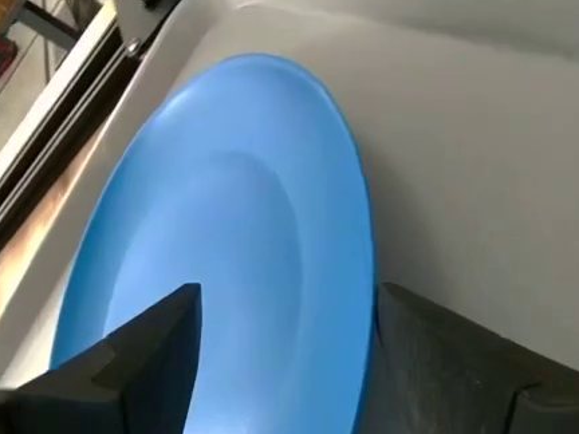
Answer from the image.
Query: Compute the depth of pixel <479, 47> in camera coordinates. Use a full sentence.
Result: Relative to the camera, pixel <479, 47> sits at a depth of 172 mm.
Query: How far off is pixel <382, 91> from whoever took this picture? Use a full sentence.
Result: As far as I can tell, pixel <382, 91> is 195 mm from the camera.
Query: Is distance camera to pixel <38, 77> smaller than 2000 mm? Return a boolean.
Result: false
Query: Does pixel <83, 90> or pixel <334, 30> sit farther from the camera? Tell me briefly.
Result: For pixel <83, 90> versus pixel <334, 30>, the deeper object is pixel <83, 90>.
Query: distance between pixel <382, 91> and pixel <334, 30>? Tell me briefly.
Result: The estimated distance from pixel <334, 30> to pixel <382, 91> is 55 mm.
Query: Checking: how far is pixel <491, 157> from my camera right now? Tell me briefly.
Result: Measured from the camera, pixel <491, 157> is 157 mm away.
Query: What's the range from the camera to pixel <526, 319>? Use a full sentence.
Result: In this image, the depth of pixel <526, 319> is roughly 134 mm.
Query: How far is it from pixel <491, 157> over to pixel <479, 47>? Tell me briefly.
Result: The distance of pixel <491, 157> from pixel <479, 47> is about 47 mm.
